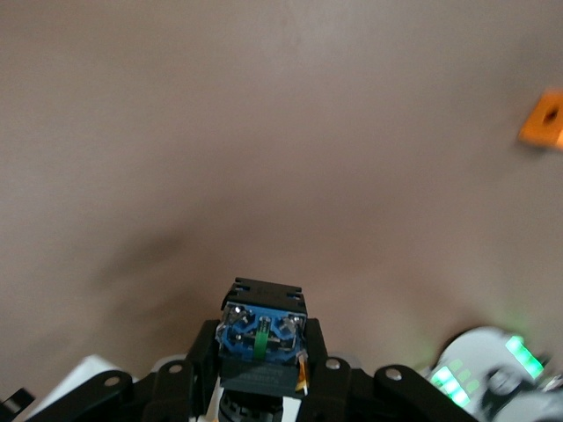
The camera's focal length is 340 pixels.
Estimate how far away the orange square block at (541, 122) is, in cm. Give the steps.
Real size ≈ 7.7 cm
Endpoints: (541, 98), (541, 146)
Size in the image = 146 − 98 = 48 px
Depth = focal length × real size ÷ size in the image = 340 × 7.7 ÷ 48 = 54.5 cm
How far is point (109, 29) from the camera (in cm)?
44.7
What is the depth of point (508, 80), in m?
0.517
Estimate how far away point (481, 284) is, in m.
0.643
